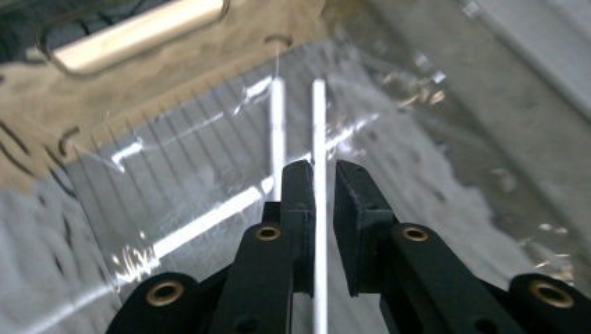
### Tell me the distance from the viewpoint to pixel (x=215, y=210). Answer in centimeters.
16.4 centimeters

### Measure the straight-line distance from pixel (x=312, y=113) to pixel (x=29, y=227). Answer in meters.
0.144 meters

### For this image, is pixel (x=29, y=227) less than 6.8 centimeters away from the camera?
No

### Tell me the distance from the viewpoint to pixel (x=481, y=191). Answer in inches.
6.8 inches

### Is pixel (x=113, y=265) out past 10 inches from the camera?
No

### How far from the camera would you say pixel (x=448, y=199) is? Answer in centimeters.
17.0 centimeters

